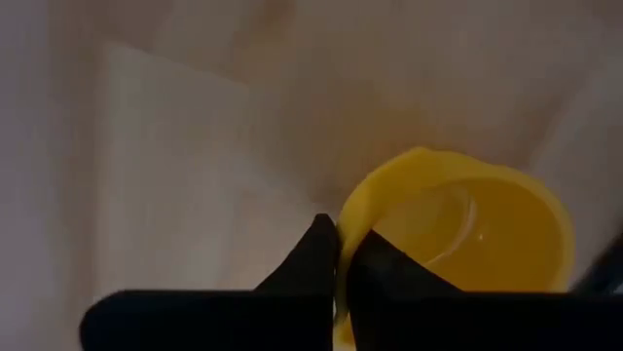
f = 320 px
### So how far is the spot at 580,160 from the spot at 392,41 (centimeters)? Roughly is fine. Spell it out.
eight centimetres

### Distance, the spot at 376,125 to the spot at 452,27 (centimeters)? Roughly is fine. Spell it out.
four centimetres

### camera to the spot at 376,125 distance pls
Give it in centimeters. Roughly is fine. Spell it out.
ten centimetres

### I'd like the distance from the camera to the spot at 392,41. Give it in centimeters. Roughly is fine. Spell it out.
nine centimetres

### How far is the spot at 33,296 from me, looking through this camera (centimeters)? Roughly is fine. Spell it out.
thirteen centimetres

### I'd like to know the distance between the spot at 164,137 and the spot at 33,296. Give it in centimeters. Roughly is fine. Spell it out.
ten centimetres

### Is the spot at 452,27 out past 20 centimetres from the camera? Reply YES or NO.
NO

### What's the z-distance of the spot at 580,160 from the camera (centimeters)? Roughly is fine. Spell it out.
eleven centimetres

